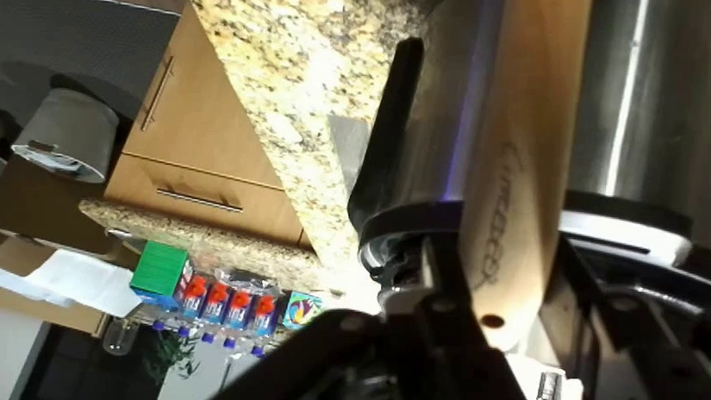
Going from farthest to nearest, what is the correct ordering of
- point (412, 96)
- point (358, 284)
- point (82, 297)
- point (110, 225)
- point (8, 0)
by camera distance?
point (82, 297)
point (8, 0)
point (110, 225)
point (358, 284)
point (412, 96)

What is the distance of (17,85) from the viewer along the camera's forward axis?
329.2cm

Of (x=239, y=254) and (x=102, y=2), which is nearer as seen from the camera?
(x=239, y=254)

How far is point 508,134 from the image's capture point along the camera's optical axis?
0.151 metres

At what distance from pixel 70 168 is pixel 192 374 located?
2.453 m

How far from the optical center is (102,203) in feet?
4.763

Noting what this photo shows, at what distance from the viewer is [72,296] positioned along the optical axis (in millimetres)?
4288

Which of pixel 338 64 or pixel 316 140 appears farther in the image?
pixel 316 140

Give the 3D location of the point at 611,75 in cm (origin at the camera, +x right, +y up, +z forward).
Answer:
(11.9, 5.8, 28.9)

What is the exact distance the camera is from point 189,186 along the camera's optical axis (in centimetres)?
146.0

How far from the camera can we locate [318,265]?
136.1 cm

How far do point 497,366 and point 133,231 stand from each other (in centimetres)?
153.4

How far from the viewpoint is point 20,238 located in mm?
3494

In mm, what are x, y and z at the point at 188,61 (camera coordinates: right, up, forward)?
(-407, 337, 1582)

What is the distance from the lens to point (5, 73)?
3.189 metres

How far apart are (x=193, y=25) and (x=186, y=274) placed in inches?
24.81

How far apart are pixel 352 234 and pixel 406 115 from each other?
69.4 cm

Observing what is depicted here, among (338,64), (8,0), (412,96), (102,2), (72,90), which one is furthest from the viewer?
(72,90)

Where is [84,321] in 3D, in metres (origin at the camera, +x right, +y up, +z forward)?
(-2.089, -0.948, 4.981)

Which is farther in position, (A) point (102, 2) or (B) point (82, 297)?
(B) point (82, 297)

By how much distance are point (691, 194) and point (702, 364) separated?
0.198 metres

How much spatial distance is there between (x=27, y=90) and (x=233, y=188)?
7.873 ft

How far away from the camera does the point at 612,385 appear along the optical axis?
111 millimetres
